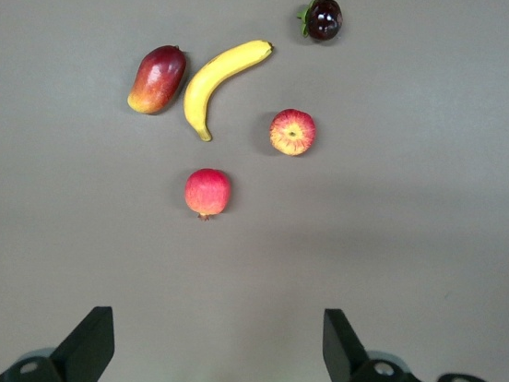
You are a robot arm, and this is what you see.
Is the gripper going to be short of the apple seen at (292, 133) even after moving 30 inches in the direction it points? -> Nope
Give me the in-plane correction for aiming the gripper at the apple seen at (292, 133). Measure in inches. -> right 3.6 / up 4.7
